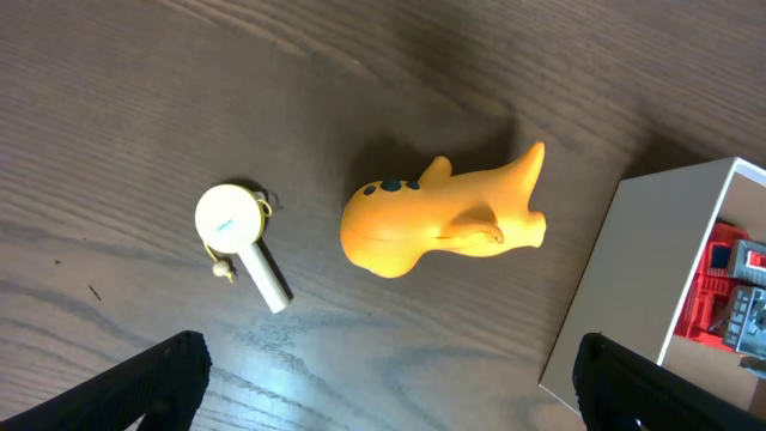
### If the image is rotated 180 degrees, which side of the yellow toy does the short handle end up on: left or right?
right

### Want the short handle closer to the image centre? Push it from which side, left or right?
left

### Nudging the yellow toy sideways with fingers on its left side in the camera's view: toward the gripper or away from the gripper?
away from the gripper

